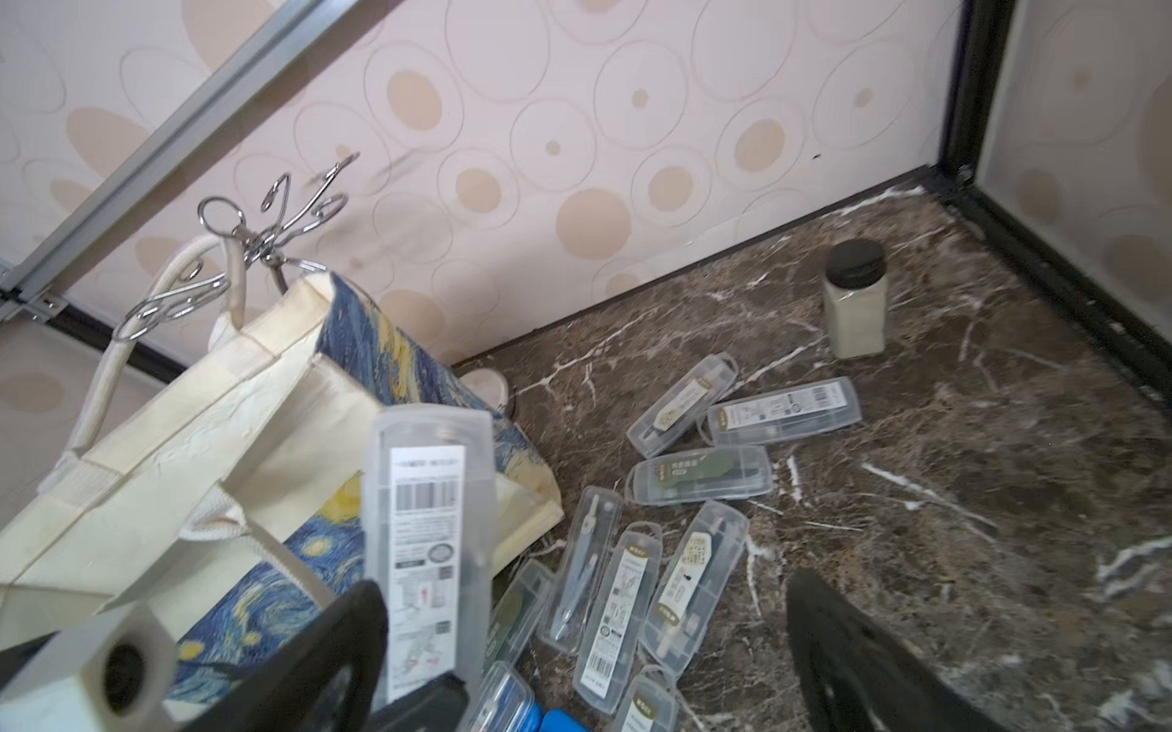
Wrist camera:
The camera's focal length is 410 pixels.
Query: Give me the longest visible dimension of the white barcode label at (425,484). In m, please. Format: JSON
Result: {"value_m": 0.089}
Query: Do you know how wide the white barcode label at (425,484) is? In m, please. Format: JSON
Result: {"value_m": 0.025}
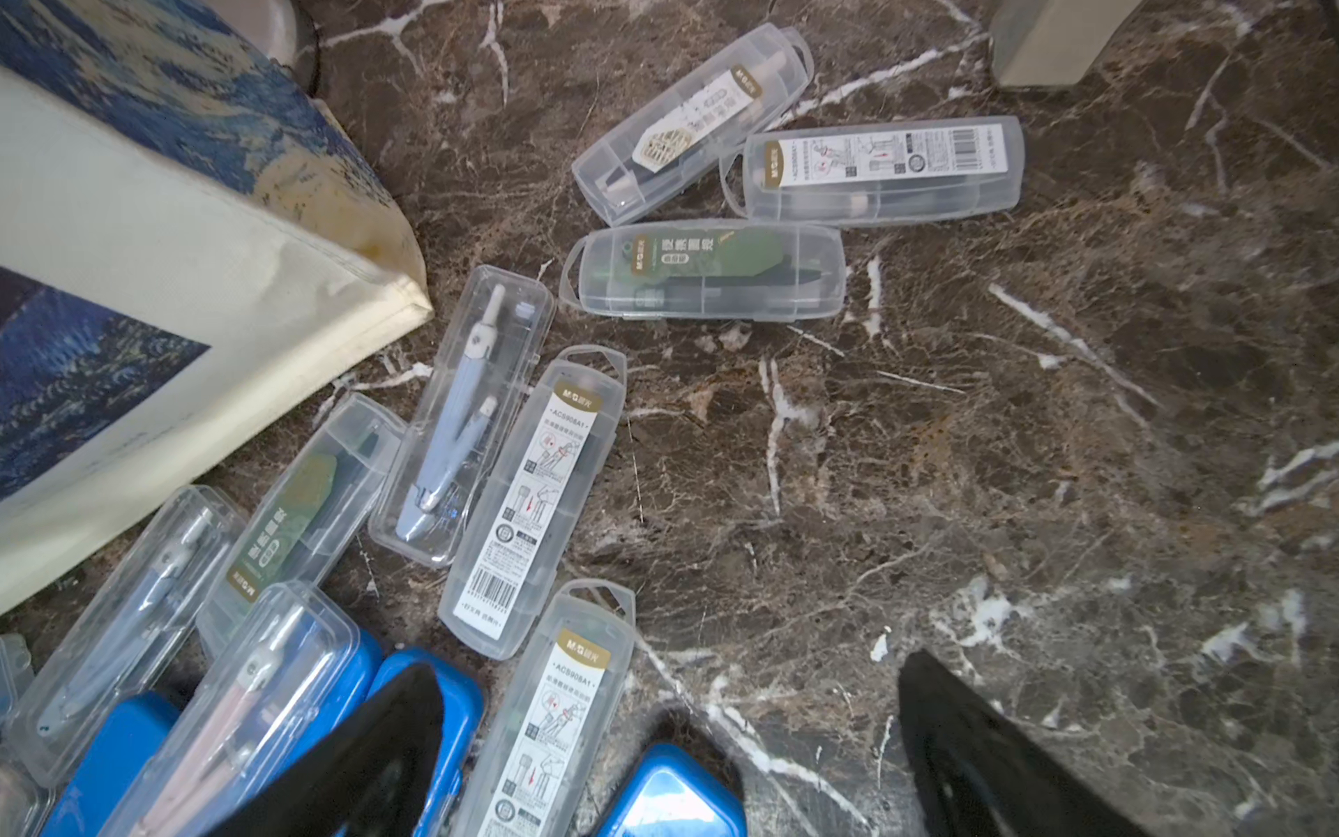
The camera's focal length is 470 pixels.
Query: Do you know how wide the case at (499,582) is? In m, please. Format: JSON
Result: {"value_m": 0.045}
